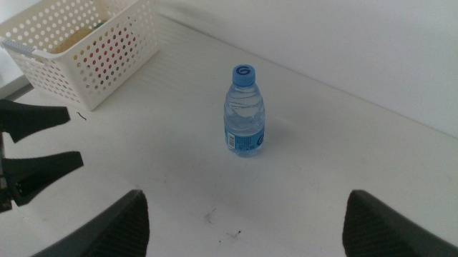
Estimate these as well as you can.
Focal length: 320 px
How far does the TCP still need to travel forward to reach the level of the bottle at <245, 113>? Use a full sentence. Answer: The fingertips would come level with the bottle at <245, 113> after a forward move of 34.4 cm.
